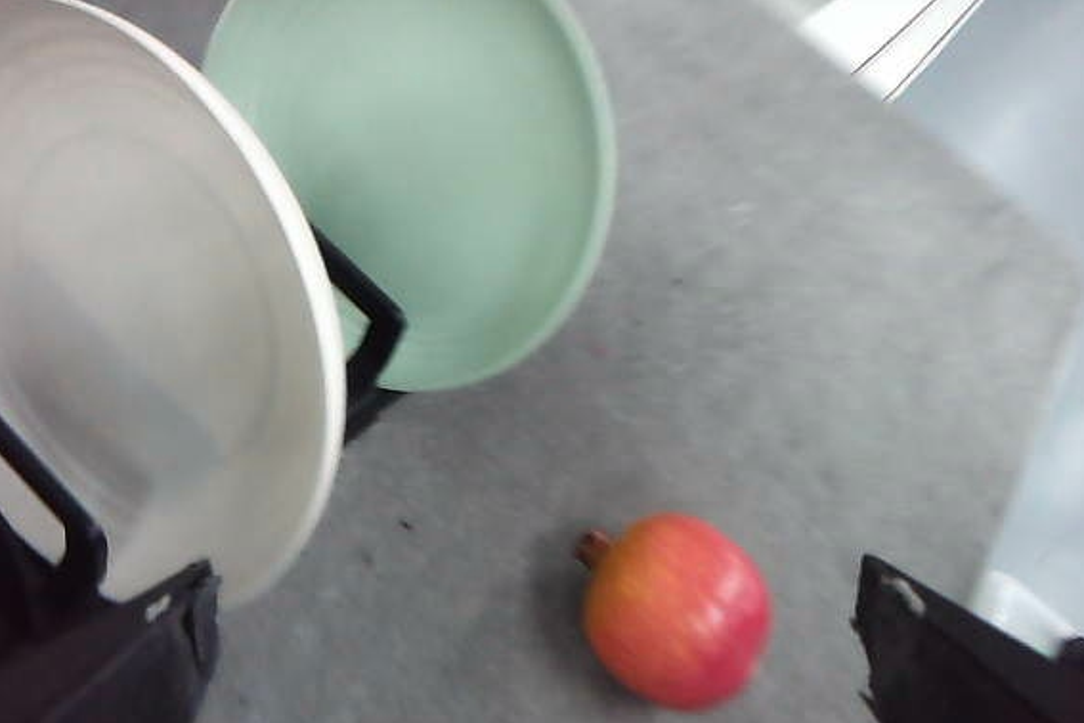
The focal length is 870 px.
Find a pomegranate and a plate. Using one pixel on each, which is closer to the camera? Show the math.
Pomegranate: pixel (677, 613), depth ≈ 35.5 cm
Plate: pixel (117, 268), depth ≈ 30.7 cm
Compare the depths: 30.7 < 35.5
Answer: plate
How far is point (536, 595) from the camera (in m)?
0.410
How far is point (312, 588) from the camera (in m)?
0.374
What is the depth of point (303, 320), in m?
0.267
